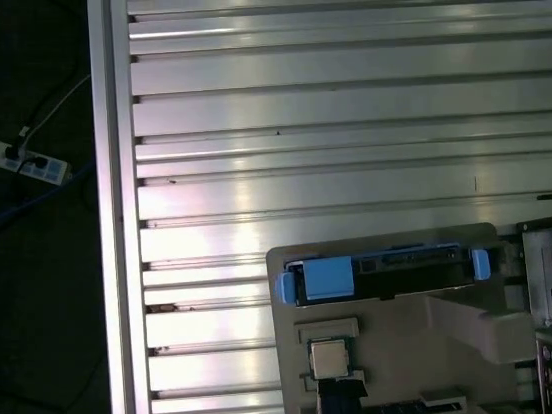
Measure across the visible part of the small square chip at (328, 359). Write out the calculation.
Real span ≈ 3.4 cm
Edges: (310, 360), (348, 358)
Span in the image = sqrt((348 - 310)^2 + (360 - 358)^2) = 38 px
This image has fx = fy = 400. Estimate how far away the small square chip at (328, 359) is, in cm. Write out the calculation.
Distance = focal length * real span / span in the image = 400 * 3.4 / 38 = 35.8 cm
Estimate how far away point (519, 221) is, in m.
0.382
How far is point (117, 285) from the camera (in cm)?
36.9
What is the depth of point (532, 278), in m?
0.368
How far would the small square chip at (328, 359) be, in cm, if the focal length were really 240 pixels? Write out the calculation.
Distance = focal length * real span / span in the image = 240 * 3.4 / 38 = 21.5 cm
